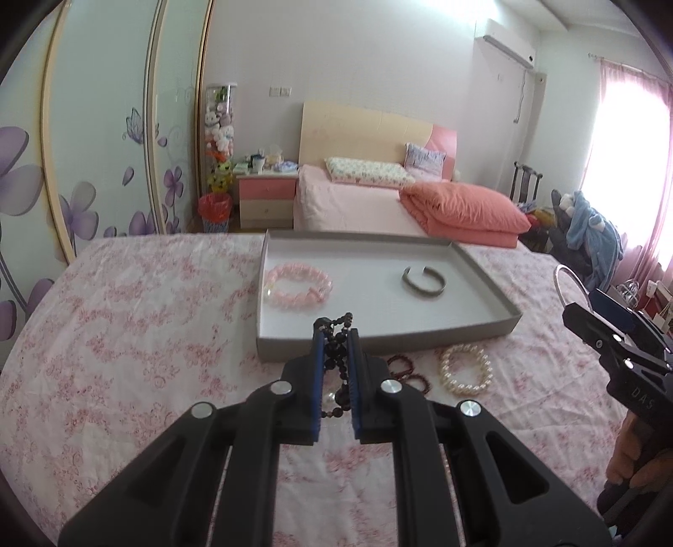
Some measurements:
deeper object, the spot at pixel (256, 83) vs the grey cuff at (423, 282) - The spot at pixel (256, 83).
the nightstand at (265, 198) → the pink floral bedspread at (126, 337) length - 179.1 cm.
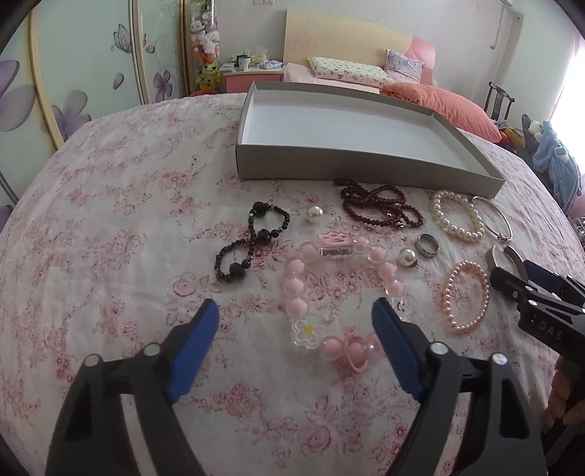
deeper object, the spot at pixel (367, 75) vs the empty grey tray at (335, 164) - The spot at pixel (367, 75).
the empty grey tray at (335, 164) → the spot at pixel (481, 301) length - 16.9 cm.
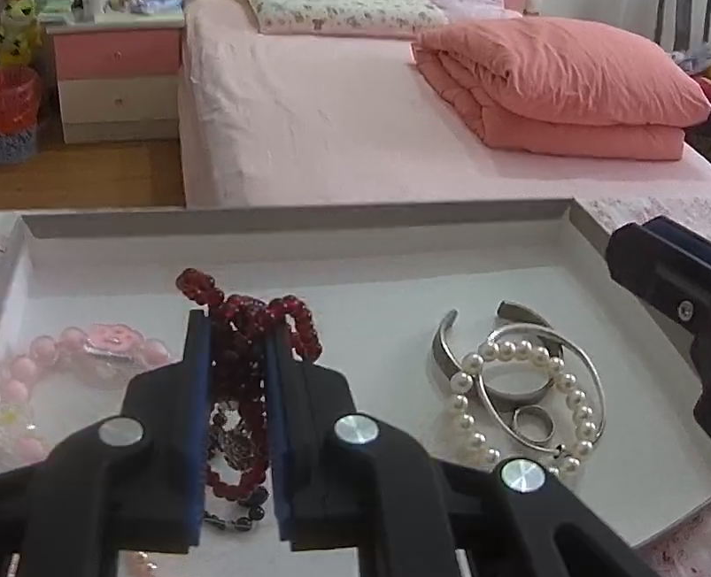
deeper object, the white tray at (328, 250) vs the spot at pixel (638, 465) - The white tray at (328, 250).
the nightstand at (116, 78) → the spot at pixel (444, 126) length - 111.9 cm.
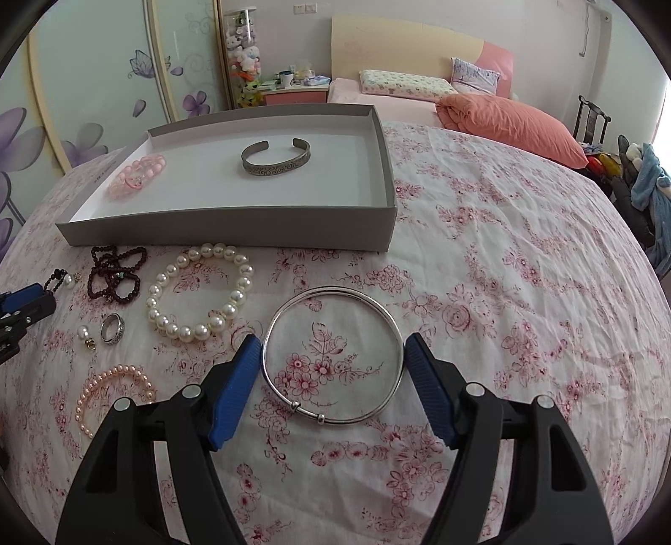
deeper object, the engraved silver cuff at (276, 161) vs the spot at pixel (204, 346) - The engraved silver cuff at (276, 161).
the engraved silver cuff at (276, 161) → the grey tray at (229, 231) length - 11.4 cm.
